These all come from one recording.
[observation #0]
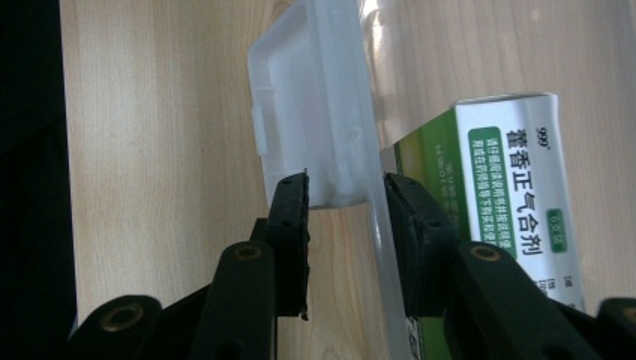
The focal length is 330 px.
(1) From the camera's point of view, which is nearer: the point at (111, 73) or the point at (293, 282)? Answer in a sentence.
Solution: Of the point at (111, 73) and the point at (293, 282), nearest the camera position is the point at (293, 282).
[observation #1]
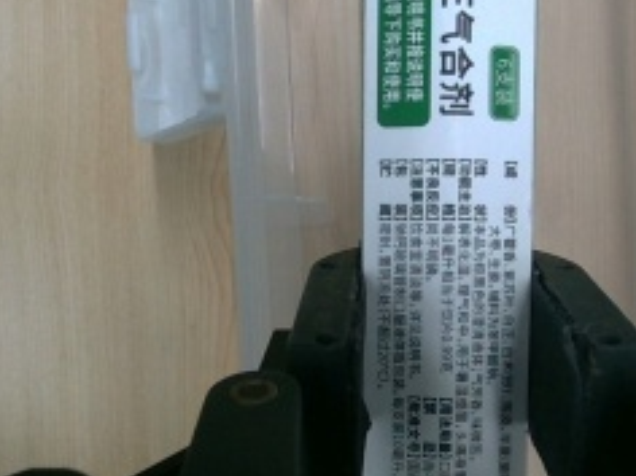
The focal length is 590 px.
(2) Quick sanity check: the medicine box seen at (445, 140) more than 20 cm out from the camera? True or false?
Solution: False.
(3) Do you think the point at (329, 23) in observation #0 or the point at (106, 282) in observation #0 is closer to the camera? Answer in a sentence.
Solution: In the depth comparison of the point at (329, 23) in observation #0 and the point at (106, 282) in observation #0, the closer one is the point at (329, 23) in observation #0.
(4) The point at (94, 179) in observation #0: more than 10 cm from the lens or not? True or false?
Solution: True.
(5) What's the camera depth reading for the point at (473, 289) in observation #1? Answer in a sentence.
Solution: The point at (473, 289) in observation #1 has a depth from the camera of 9.2 cm.
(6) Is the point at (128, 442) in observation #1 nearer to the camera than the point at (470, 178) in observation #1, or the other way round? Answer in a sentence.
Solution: The point at (470, 178) in observation #1 and the point at (128, 442) in observation #1 differ in depth, and the closer of them is the point at (470, 178) in observation #1.
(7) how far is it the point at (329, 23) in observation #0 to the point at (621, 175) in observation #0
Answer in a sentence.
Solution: Measured point to point, the point at (329, 23) in observation #0 and the point at (621, 175) in observation #0 are 20.0 cm apart.
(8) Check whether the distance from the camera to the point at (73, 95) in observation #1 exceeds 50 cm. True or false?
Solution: False.
